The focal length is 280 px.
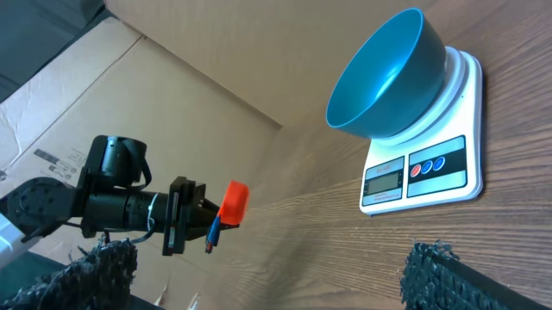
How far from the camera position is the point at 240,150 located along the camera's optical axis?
3.473 feet

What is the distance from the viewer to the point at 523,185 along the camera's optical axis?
222 mm

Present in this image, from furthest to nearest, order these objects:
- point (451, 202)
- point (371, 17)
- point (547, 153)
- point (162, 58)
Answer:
point (162, 58)
point (371, 17)
point (451, 202)
point (547, 153)

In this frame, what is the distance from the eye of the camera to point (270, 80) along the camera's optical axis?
903mm

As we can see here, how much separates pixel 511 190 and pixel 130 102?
99.2 cm

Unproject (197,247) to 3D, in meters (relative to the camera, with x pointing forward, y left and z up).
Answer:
(0.922, 0.249, -0.310)

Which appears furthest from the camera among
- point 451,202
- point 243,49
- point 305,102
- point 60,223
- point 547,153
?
point 305,102

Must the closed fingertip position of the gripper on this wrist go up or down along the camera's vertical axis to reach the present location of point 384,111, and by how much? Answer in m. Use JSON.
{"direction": "up", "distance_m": 0.080}

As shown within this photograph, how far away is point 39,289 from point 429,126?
1.121ft

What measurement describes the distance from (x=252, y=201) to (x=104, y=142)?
1.939 feet

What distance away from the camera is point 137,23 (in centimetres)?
93.3

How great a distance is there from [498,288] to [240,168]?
3.269 ft

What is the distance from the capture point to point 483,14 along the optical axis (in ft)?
1.236

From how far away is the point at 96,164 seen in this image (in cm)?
37.7

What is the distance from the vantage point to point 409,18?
338 mm

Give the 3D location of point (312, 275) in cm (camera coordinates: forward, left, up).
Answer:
(41.1, -5.8, -18.0)

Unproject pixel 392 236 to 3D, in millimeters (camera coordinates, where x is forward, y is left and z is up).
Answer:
(316, -135, -94)

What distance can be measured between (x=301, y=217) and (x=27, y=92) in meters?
0.888

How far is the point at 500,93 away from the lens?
0.939ft

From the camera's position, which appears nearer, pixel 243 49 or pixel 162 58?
pixel 243 49

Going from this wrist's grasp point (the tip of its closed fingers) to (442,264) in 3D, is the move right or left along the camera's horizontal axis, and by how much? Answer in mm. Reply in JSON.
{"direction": "right", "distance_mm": 47}

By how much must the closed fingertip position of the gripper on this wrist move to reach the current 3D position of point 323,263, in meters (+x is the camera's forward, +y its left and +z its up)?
(0.311, -0.072, -0.124)

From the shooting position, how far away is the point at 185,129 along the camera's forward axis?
98.7 centimetres

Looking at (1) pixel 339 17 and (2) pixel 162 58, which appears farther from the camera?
(2) pixel 162 58

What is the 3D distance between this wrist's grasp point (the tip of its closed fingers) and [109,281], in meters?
0.049

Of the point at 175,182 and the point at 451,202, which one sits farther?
the point at 175,182

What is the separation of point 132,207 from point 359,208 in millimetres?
312
